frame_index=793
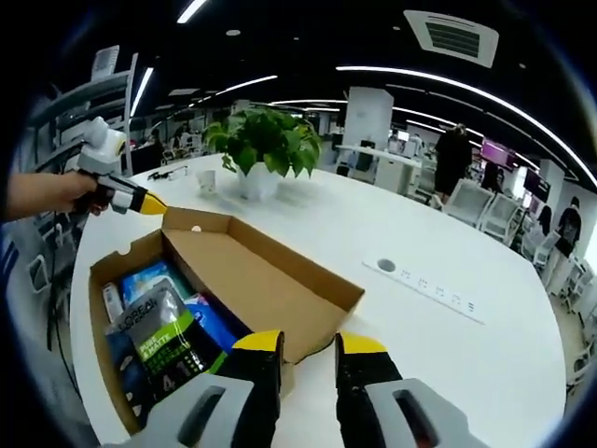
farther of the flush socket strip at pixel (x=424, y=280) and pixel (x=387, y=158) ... pixel (x=387, y=158)
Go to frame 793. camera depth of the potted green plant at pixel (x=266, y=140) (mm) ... 482
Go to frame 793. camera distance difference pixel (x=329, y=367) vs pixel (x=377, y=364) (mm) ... 131
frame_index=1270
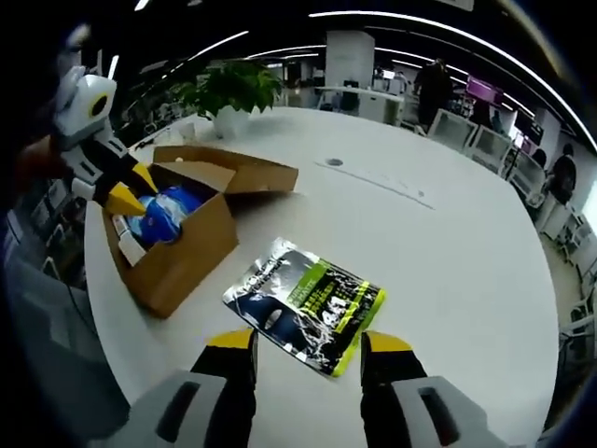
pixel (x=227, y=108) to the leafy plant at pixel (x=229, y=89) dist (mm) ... 79
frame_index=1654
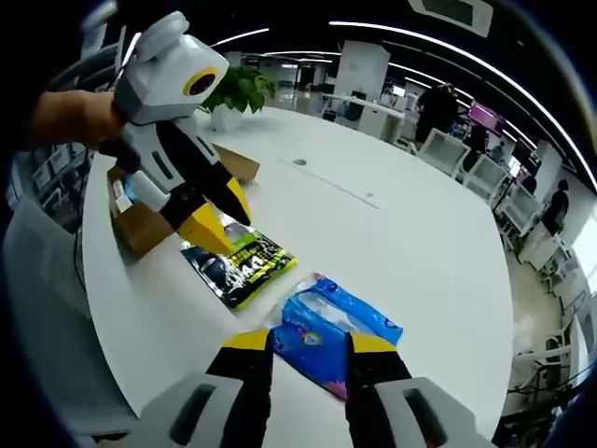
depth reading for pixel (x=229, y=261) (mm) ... 268
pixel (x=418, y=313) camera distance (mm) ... 249
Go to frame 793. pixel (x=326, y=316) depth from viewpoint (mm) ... 228
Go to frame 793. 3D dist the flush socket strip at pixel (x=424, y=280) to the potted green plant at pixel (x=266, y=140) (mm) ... 518
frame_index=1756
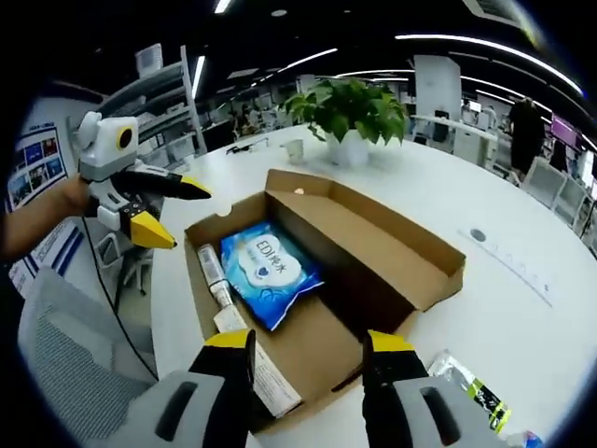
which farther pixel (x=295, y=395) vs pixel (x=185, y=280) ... pixel (x=185, y=280)
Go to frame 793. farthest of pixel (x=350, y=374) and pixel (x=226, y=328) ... pixel (x=226, y=328)
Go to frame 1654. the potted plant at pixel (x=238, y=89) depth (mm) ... 536
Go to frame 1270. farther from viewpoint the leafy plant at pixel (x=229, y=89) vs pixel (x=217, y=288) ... leafy plant at pixel (x=229, y=89)
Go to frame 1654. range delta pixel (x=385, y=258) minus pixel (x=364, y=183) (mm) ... -171
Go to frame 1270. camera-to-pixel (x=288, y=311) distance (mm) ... 204
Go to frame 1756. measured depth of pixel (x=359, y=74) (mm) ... 4443
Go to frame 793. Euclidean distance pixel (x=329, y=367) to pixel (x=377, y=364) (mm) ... 165
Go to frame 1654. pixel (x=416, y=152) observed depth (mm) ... 1599
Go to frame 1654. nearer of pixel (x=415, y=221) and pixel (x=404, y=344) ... pixel (x=404, y=344)
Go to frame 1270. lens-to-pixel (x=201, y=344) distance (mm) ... 174
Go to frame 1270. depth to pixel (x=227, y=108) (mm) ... 525
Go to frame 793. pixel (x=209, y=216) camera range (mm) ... 341
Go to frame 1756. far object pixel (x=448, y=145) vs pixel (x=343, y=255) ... pixel (x=448, y=145)
